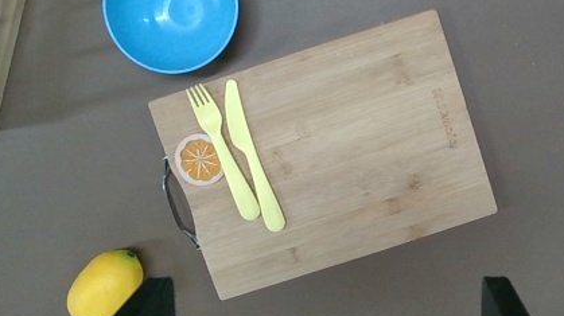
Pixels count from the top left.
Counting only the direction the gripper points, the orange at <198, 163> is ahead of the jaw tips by three hundred ninety-five millimetres.
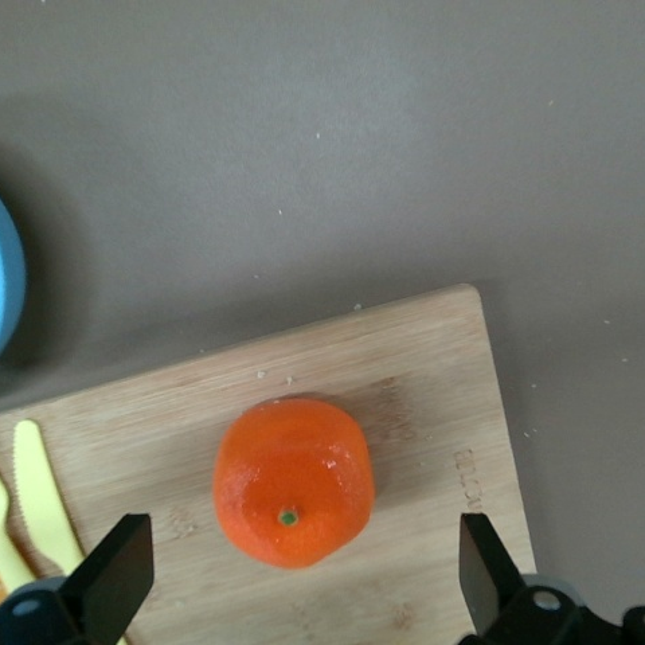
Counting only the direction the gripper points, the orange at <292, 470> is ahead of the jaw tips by forty-nine millimetres.
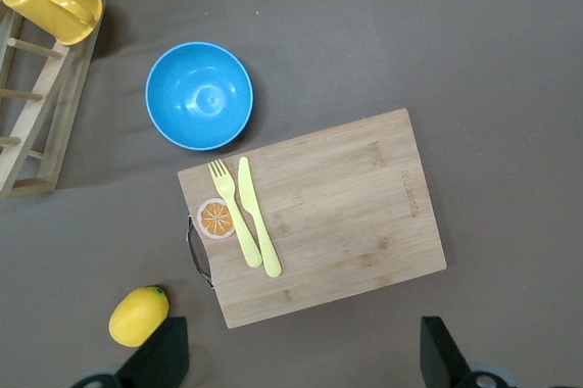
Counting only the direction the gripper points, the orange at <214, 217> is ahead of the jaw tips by three hundred seventy-seven millimetres.
